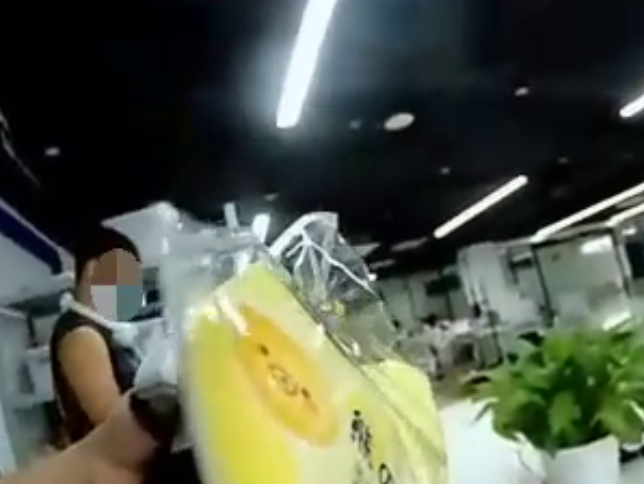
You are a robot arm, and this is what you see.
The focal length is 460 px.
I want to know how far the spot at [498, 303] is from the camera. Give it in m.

roughly 5.046 m

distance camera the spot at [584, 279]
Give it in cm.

roughly 472.5 cm

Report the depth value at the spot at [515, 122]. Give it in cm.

roughly 379.9 cm

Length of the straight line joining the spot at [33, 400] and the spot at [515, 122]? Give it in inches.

roughly 167.3 in

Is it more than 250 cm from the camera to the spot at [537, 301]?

yes

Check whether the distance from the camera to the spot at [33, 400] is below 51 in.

no

